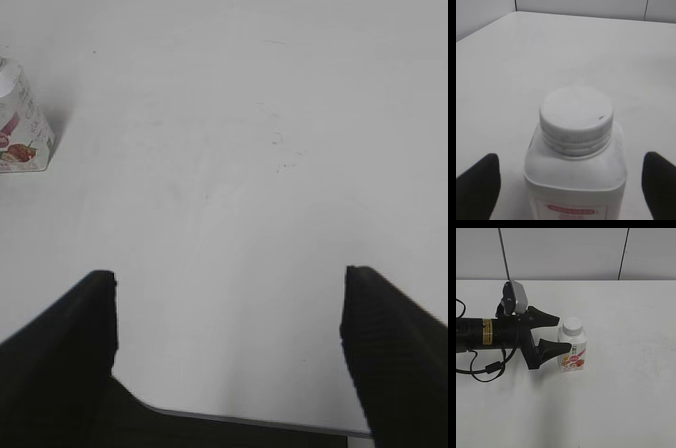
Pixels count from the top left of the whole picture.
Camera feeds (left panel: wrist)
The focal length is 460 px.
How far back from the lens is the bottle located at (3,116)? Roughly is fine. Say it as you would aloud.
Thirty-eight centimetres
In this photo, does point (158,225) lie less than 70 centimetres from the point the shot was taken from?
Yes
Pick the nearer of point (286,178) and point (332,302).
Point (332,302)
